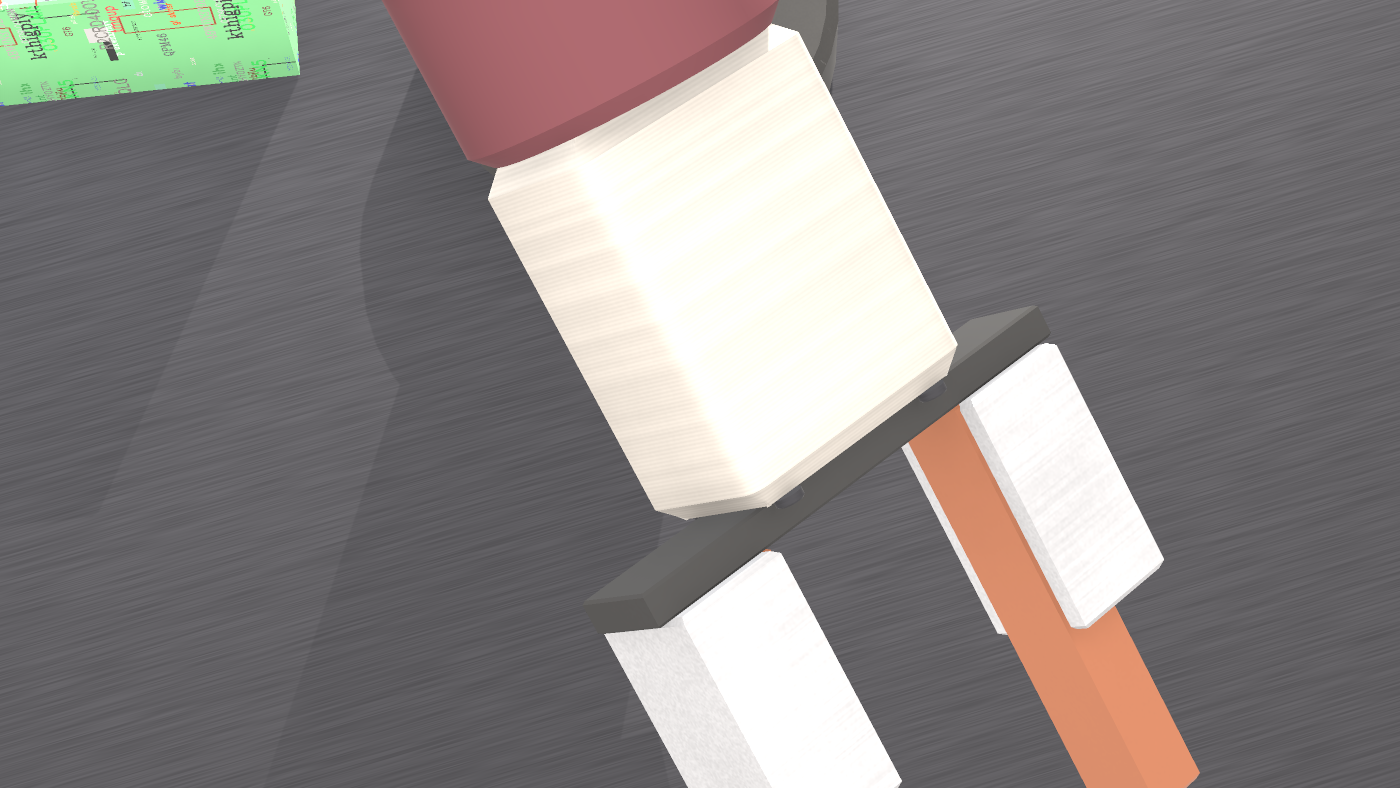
The point at (832, 79) appears at a camera distance of 966 millimeters.
The distance from the camera to the point at (1134, 752) is 491 millimeters.
In camera coordinates, the point at (831, 212) has a depth of 460 millimeters.
Of the two, the point at (627, 504) and the point at (777, 241), the farther is the point at (627, 504).
